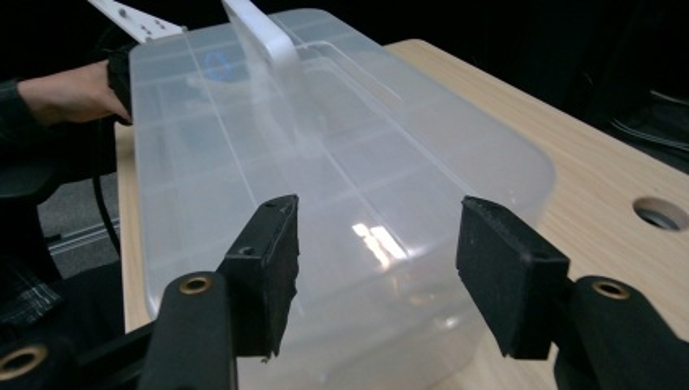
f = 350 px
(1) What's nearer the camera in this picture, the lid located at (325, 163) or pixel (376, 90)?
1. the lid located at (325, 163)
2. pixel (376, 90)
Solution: 1. the lid located at (325, 163)
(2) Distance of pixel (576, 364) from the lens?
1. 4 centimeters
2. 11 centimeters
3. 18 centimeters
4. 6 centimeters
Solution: 4. 6 centimeters
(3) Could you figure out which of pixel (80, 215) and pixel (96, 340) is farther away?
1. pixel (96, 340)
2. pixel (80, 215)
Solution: 2. pixel (80, 215)
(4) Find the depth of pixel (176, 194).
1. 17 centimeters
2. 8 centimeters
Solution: 1. 17 centimeters
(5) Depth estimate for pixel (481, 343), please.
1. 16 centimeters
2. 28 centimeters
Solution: 2. 28 centimeters
